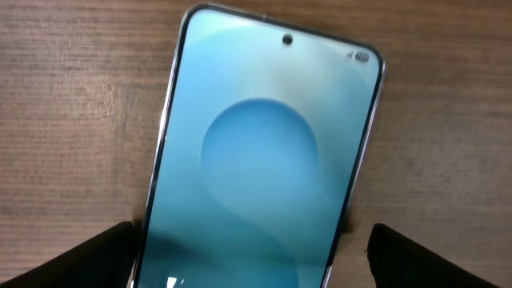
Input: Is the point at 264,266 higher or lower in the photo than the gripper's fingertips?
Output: lower
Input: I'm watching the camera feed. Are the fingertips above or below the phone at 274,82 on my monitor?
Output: below
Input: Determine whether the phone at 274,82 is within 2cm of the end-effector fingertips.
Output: nope
